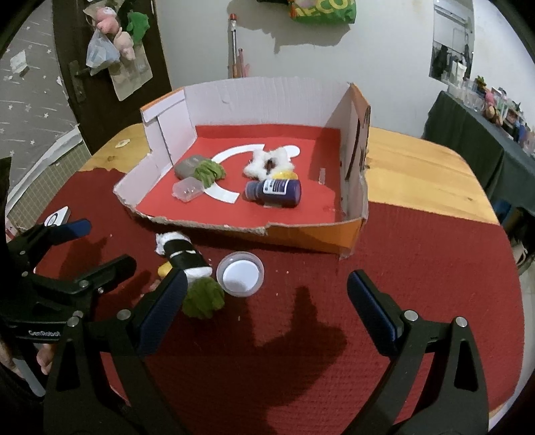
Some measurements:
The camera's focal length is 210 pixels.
In reality, the bottle @ [277, 192] is 26 mm wide.
The true length of the bottle @ [277, 192], not its pixel size, is 62 mm.
Between the bottle @ [277, 192] and the box @ [223, 119], the object deeper in the scene is the box.
